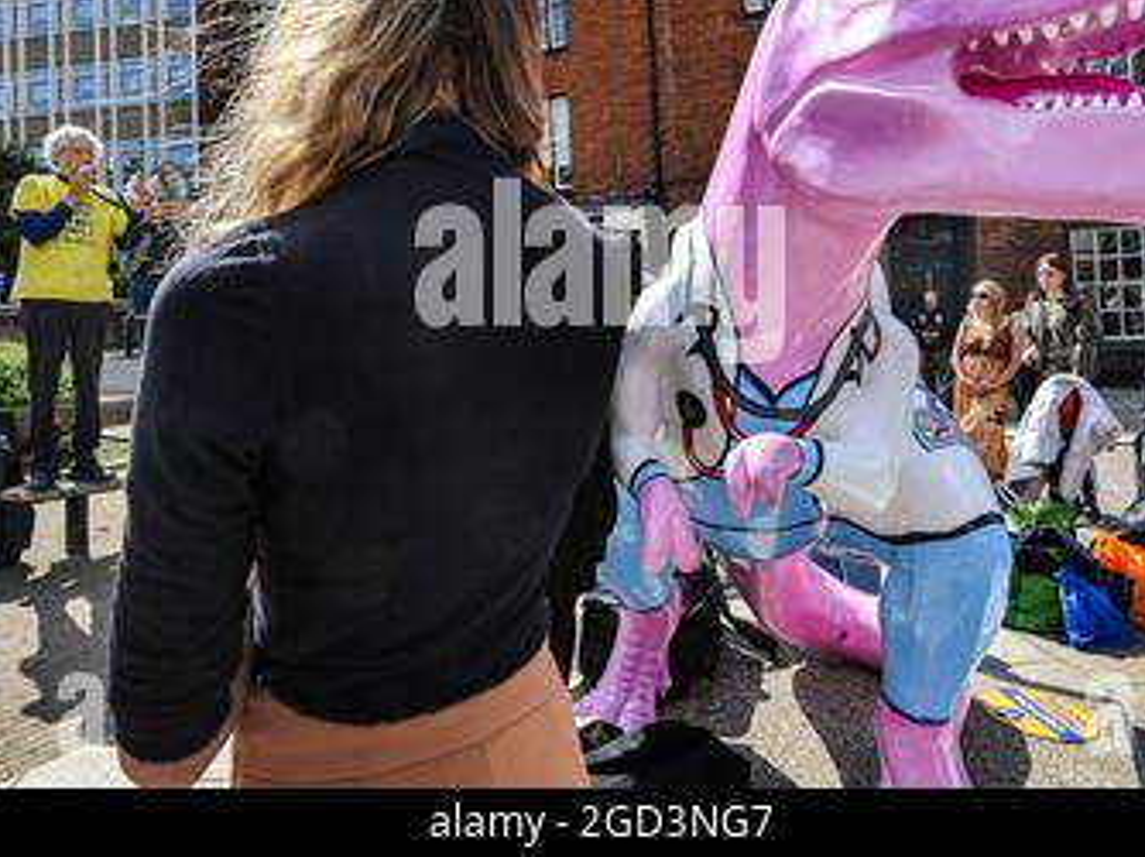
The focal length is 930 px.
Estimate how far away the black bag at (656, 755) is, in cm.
151.5
